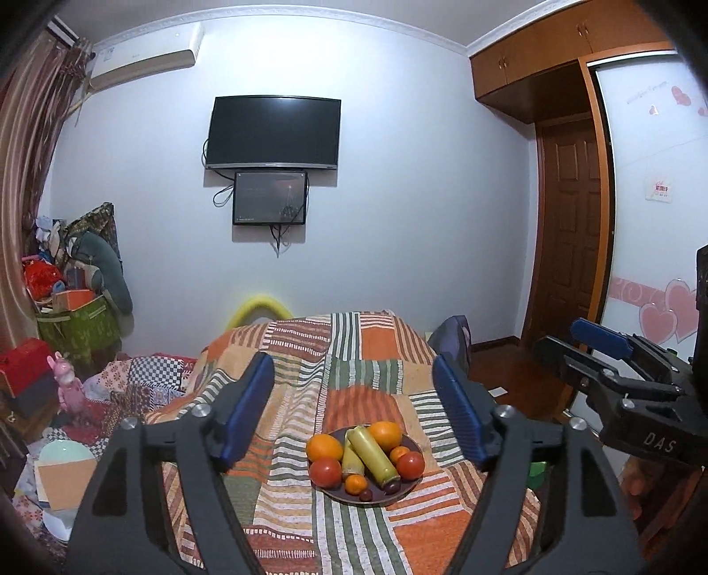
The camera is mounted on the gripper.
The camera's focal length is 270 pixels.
1. Of the point at (538, 197) and the plate at (379, 496), is the latter farther from the camera?
a: No
b: Yes
a: No
2. Estimate the distance that separates the plate at (379, 496) and the bed at (372, 350).
a: 0.50 metres
b: 0.26 metres
a: 0.50 metres
3. Work out how far the point at (522, 307) is from the camera's viewpoint.
a: 2.10 metres
b: 4.40 metres
a: 2.10 metres
4. Can you tell how far the point at (347, 496) is from the camera?
a: 0.17 metres
b: 0.09 metres
c: 0.32 metres
c: 0.32 metres
5. So is the bed at (372, 350) further from the camera than 1.1 metres, would you say?
a: No
b: Yes
a: No
